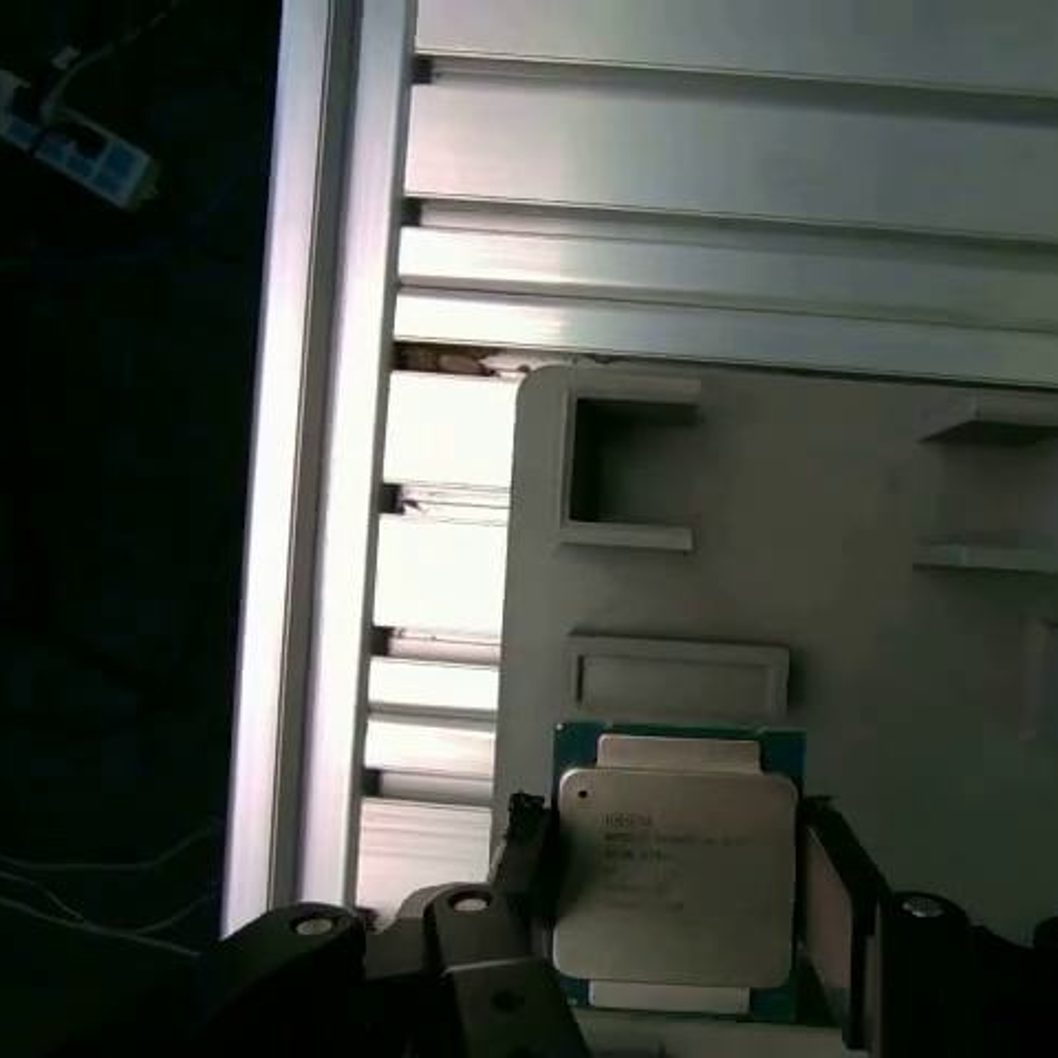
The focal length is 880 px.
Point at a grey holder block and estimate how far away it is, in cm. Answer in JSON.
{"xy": [1019, 468], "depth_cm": 22.9}
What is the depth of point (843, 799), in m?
0.23
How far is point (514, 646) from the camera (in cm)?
23.4
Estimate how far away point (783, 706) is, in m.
0.22
